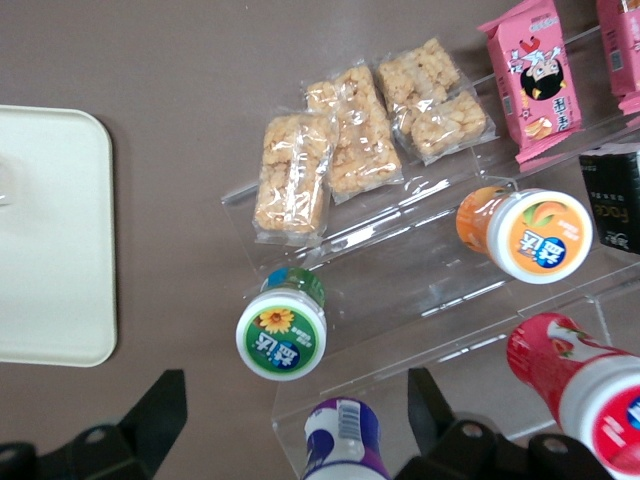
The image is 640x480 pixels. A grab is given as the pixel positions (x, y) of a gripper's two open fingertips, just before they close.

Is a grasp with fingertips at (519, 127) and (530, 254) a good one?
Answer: No

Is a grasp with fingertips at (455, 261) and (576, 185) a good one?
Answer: Yes

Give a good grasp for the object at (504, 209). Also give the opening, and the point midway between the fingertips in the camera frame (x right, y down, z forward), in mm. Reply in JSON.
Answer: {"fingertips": [[499, 286], [538, 173]], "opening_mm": 76, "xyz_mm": [126, -6, 248]}

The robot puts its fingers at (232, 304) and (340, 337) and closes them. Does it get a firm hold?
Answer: Yes

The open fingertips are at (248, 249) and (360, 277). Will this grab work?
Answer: No

